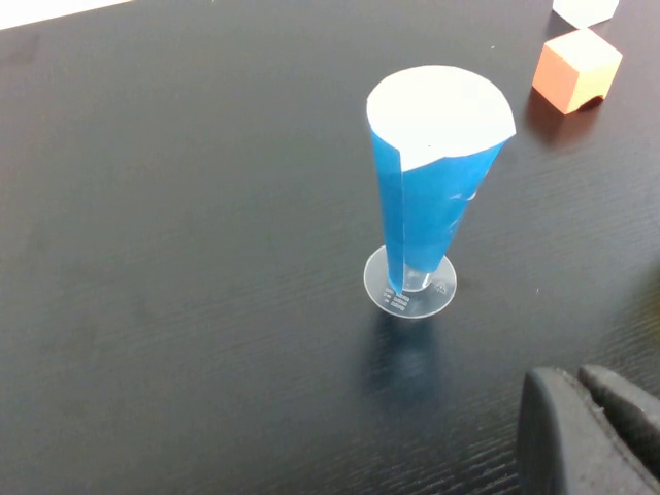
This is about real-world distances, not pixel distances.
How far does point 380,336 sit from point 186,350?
0.104 metres

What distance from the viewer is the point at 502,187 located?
40.6 cm

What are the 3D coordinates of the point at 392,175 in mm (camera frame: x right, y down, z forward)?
(25, -33, 262)

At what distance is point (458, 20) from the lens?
0.522 meters

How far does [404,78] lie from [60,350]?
22.6 centimetres

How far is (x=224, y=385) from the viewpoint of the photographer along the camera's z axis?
1.057 ft

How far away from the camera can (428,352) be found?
33.3cm

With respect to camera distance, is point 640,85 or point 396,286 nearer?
point 396,286

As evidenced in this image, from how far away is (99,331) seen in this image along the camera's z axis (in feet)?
1.123

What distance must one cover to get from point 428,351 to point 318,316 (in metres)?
0.063

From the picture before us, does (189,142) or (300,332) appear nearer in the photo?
(300,332)

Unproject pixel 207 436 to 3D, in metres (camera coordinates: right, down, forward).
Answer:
(-0.060, 0.089, 0.306)

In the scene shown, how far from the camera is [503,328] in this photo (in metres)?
0.341

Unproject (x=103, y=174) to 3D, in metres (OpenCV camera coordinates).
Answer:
(-0.150, -0.052, 0.415)

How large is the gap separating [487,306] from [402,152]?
141mm

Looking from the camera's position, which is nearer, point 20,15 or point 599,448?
point 599,448

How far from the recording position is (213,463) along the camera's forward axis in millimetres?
298

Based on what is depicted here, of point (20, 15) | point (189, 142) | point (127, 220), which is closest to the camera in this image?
point (127, 220)

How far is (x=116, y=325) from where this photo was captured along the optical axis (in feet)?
1.130

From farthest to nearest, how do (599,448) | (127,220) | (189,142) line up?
(189,142) > (127,220) > (599,448)

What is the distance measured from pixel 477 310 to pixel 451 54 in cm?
23.8

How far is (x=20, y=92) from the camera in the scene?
468mm

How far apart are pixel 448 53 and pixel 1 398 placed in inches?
15.27
